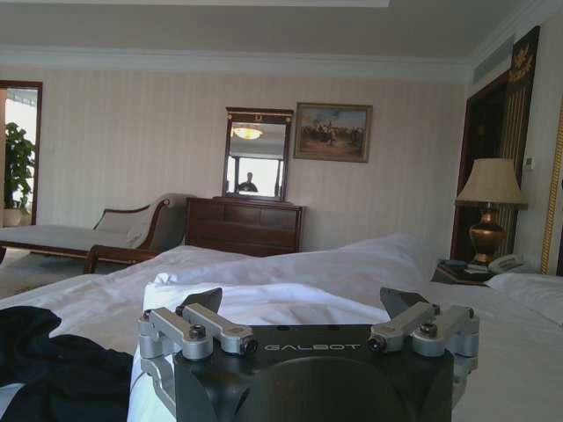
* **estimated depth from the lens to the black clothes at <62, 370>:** 1.5 feet
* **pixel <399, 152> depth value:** 11.8 feet
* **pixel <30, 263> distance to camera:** 12.1 feet
